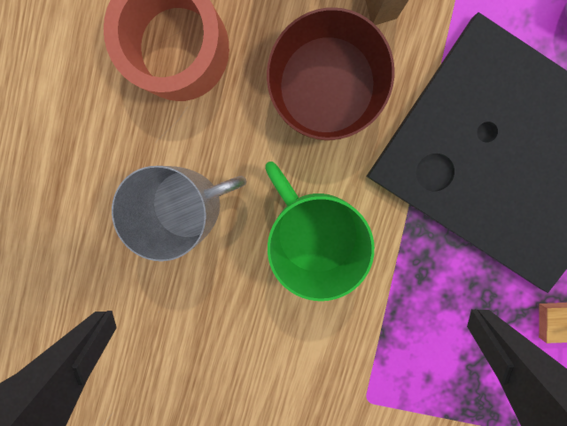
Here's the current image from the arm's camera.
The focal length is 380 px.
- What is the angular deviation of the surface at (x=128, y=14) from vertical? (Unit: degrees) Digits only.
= 0
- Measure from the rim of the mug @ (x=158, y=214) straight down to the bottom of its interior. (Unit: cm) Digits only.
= 8
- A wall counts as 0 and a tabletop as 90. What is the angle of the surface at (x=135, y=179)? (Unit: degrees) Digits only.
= 1
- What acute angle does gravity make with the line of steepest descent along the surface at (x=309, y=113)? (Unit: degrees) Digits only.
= 90
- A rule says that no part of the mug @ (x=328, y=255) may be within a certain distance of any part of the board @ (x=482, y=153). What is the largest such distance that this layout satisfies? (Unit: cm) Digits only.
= 3
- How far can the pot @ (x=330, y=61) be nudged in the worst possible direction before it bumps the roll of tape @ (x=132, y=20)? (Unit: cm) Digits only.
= 5
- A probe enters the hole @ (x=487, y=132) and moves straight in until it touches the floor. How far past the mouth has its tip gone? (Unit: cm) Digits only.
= 1
